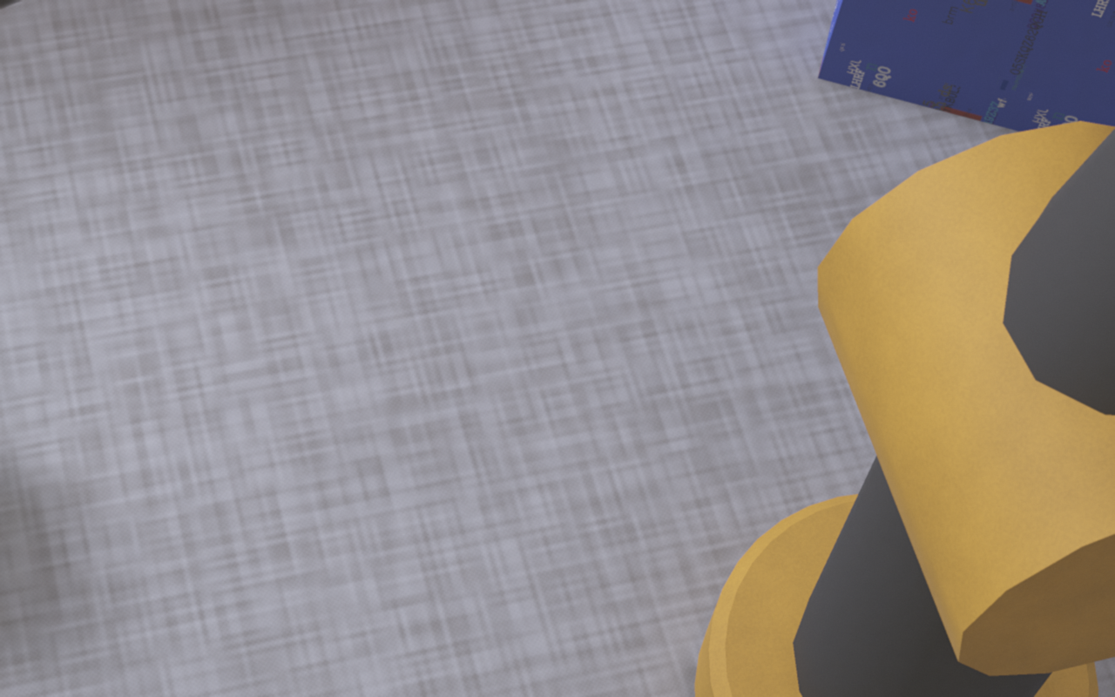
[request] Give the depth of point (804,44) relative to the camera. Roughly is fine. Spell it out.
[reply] Seventy-eight centimetres
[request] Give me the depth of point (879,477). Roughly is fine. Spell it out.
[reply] Fifty-three centimetres
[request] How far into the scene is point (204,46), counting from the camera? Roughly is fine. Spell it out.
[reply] Seventy-five centimetres
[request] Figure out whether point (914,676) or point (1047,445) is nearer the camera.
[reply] Point (1047,445)
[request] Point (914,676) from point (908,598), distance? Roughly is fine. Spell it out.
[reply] Three centimetres
